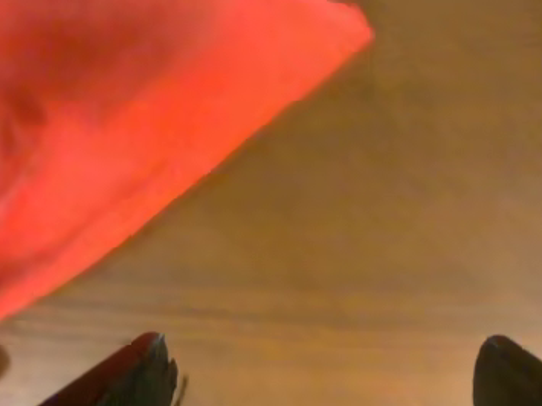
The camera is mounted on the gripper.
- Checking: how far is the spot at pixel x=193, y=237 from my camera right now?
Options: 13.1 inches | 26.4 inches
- 13.1 inches
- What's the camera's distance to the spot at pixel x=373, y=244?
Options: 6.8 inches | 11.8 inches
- 11.8 inches
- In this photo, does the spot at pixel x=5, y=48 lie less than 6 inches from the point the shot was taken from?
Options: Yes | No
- No
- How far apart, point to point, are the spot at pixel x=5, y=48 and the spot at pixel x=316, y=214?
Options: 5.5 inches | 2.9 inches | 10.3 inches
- 10.3 inches
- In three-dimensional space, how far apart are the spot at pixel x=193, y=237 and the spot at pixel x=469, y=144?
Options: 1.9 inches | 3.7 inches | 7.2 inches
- 7.2 inches
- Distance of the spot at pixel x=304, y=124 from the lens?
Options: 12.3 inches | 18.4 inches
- 12.3 inches
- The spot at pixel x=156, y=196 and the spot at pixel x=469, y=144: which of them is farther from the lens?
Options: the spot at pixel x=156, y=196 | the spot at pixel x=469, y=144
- the spot at pixel x=156, y=196
